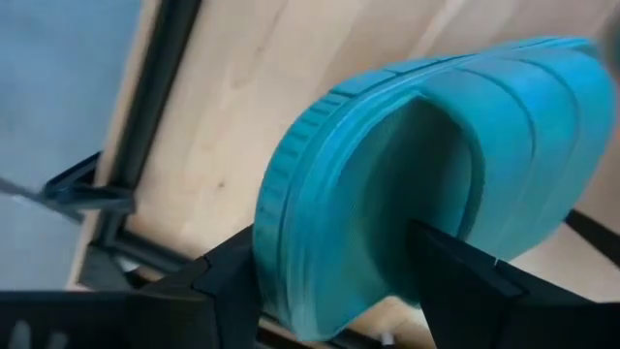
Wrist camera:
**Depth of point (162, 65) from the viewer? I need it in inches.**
~9 inches

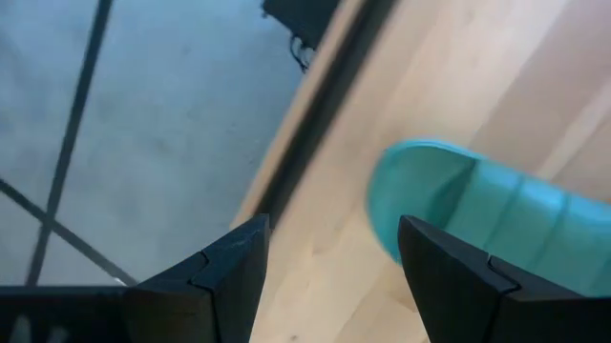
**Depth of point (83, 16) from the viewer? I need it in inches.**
~54 inches

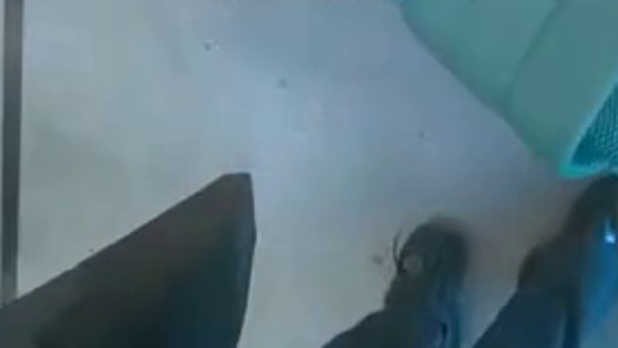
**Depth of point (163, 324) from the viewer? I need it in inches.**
~3 inches

